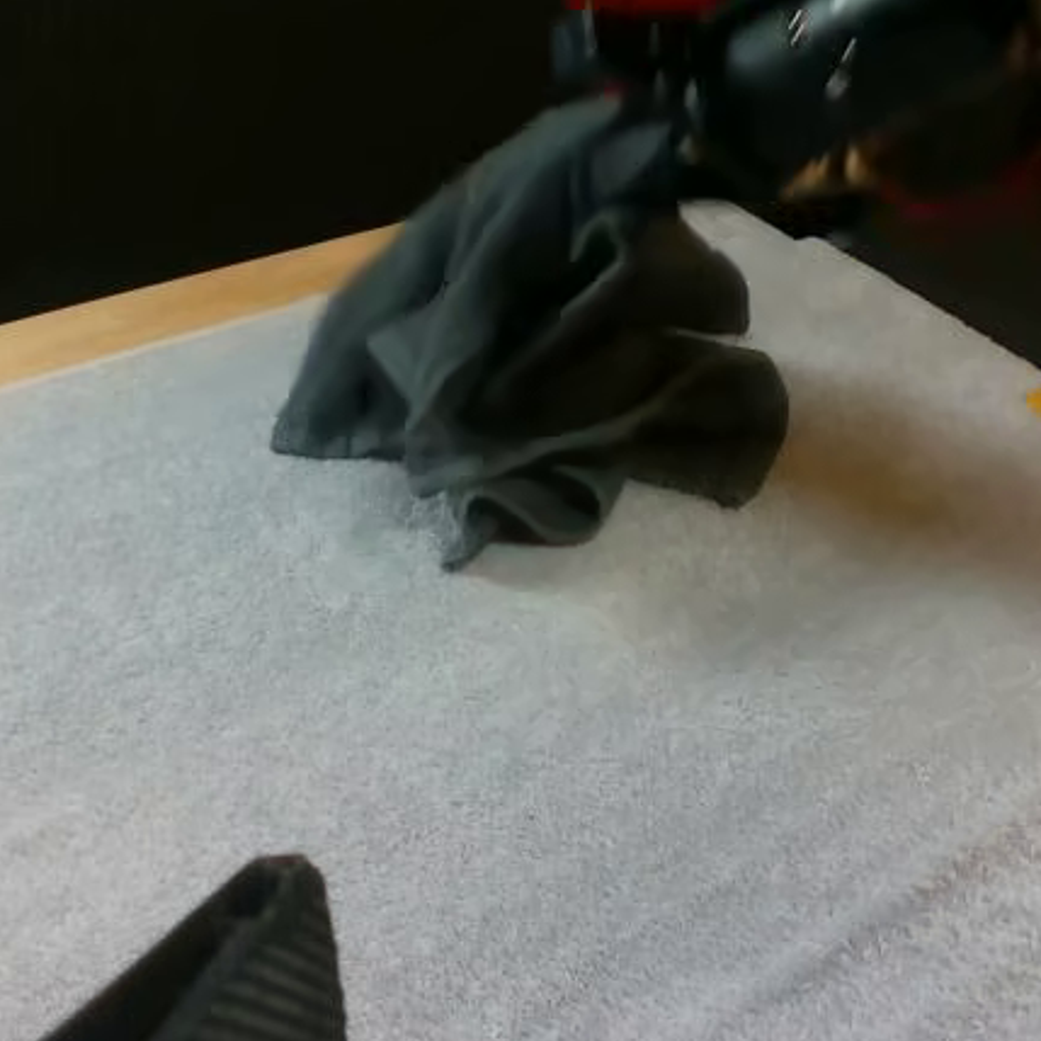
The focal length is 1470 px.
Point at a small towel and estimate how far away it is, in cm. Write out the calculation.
Location: (522, 357)
Endpoints: (331, 457), (732, 266)
Apparent size = √((732 - 331)² + (457 - 266)²) = 444 px
True size ≈ 19.4 cm
Distance = focal length · true size / apparent size = 1470 · 19.4 / 444 = 64.2 cm
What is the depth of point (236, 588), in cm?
57.7
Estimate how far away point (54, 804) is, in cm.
49.0
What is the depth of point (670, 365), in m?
0.650
